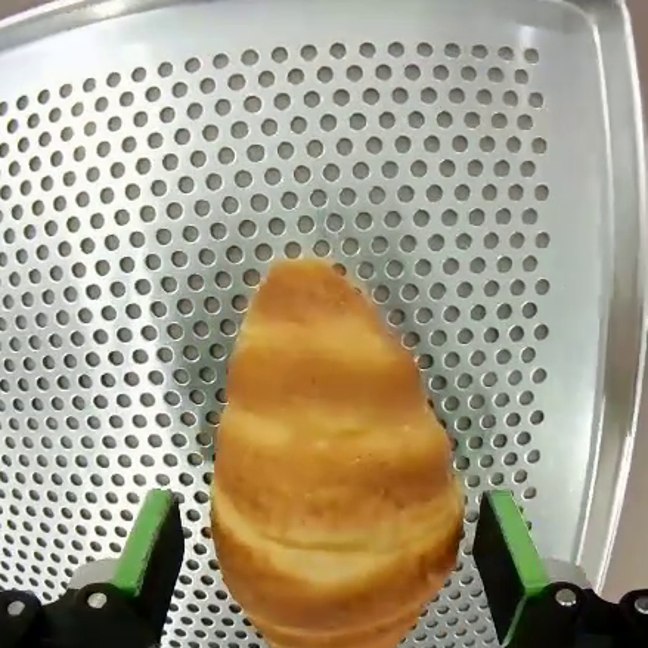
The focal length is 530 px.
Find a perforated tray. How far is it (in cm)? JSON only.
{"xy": [84, 179], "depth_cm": 14.1}
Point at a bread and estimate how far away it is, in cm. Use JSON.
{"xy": [337, 504], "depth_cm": 11.7}
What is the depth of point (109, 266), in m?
0.149
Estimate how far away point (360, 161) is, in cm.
14.1
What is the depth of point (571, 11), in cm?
12.5
